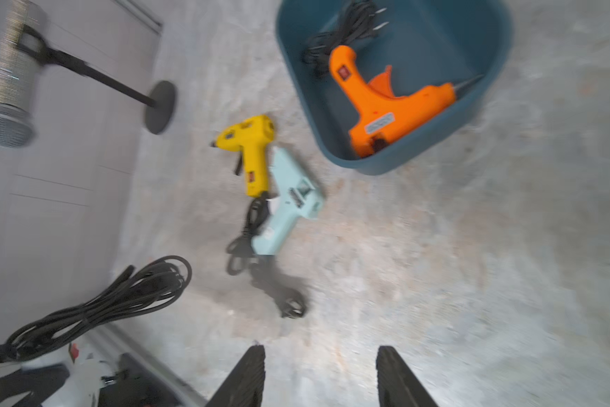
How far ahead along the tool axis is the dark teal plastic storage box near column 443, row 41 from the TCP (inches)?
=> 9.4 inches
From the fingertips, how far forward (along the gripper axis) is the orange gun (inches)?
=> 7.7 inches
Need to know: does aligning with the orange gun require a leftward move of the jaws?
=> no
What direction, left or right, puts the gripper in line with the dark teal plastic storage box?
=> right
